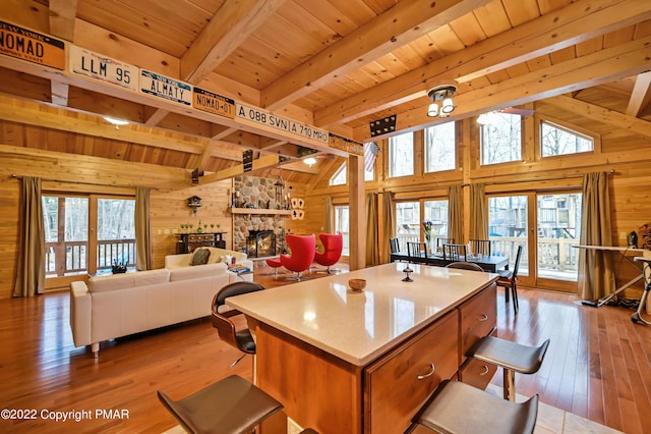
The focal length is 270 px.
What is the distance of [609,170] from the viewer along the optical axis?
4.62 metres

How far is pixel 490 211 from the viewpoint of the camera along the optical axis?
6055 millimetres

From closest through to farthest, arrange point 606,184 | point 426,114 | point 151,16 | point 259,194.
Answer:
point 151,16
point 426,114
point 606,184
point 259,194

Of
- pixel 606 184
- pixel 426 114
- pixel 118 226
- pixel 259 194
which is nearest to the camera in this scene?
pixel 426 114

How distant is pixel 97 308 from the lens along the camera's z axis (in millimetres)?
2891

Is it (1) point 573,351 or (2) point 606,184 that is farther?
(2) point 606,184

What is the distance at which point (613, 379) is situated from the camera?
241cm

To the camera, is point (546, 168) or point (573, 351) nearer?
point (573, 351)

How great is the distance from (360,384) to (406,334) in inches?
11.5

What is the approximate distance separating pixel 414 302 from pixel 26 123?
7.33 meters

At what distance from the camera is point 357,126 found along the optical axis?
3312mm

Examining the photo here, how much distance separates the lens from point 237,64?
2.14m

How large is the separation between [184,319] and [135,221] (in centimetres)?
437

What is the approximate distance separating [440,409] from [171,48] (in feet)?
8.79

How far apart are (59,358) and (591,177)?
797 cm

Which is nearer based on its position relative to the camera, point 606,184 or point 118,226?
point 606,184

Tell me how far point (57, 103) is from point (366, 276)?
275cm

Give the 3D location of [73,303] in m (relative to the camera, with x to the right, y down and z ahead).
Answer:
(-2.65, 0.91, 2.84)

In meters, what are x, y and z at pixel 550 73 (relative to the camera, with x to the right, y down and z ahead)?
(1.80, -1.14, 2.15)

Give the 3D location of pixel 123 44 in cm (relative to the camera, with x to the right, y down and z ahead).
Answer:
(-134, -114, 178)

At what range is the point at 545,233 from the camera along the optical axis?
17.8 feet

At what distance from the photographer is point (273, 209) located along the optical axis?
9305 mm

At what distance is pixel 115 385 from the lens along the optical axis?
2.35 metres
